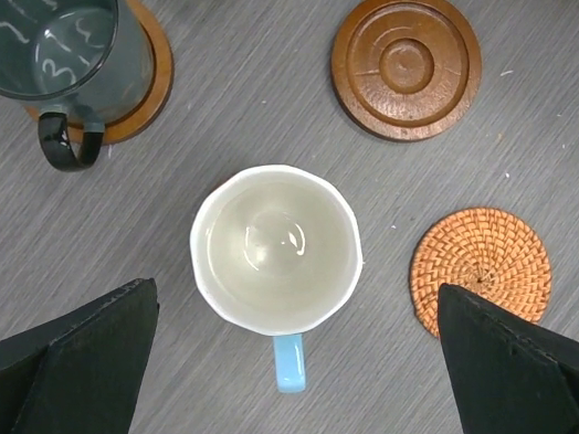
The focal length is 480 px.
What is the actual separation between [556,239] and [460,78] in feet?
0.464

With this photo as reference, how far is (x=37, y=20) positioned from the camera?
0.307 meters

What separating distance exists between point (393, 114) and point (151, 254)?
0.201 meters

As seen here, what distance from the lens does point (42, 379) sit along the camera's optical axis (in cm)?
8.5

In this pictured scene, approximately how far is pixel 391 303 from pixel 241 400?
13.1 cm

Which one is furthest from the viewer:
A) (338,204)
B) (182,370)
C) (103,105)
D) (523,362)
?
(182,370)

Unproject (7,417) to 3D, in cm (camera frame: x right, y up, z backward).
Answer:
(-4.4, -3.2, -7.5)

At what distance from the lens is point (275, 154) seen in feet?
1.147

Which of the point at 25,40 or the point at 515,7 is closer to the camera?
the point at 25,40

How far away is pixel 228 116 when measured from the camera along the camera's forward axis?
1.146ft

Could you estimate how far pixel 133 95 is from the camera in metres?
0.314

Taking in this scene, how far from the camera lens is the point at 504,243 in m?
0.348

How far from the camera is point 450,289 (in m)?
0.137

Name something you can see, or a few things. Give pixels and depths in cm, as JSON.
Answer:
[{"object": "grey mug", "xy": [41, 32], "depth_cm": 31.9}, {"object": "empty wooden coaster", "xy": [406, 64], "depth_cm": 34.7}, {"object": "blue-handled white mug", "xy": [277, 249], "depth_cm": 33.2}, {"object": "woven coaster", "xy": [481, 263], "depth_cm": 34.7}]

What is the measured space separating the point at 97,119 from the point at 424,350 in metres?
0.280

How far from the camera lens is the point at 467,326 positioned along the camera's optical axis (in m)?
0.119

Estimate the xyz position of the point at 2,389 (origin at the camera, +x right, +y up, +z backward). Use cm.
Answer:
(-4.5, -2.7, -7.4)

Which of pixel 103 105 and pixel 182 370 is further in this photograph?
pixel 182 370
